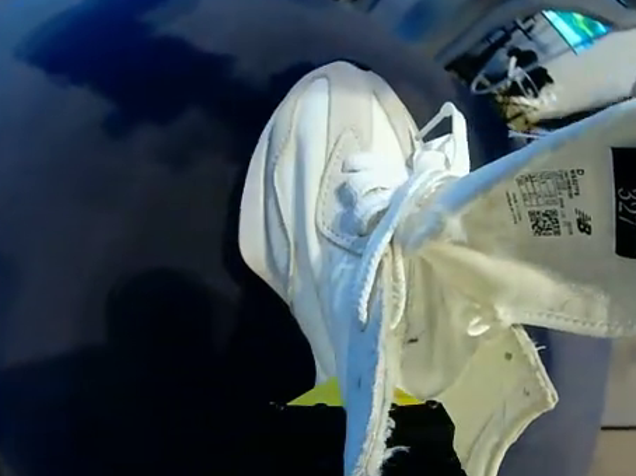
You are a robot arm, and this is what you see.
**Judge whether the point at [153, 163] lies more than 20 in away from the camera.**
no

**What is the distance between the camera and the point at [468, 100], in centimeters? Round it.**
It's roughly 39 cm from the lens.

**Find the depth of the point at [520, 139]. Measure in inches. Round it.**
Around 17 in.

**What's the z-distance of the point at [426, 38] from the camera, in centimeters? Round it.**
It's about 59 cm away.

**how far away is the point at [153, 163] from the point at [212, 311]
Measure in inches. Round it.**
Roughly 5 in in a straight line.

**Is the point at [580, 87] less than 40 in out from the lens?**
no

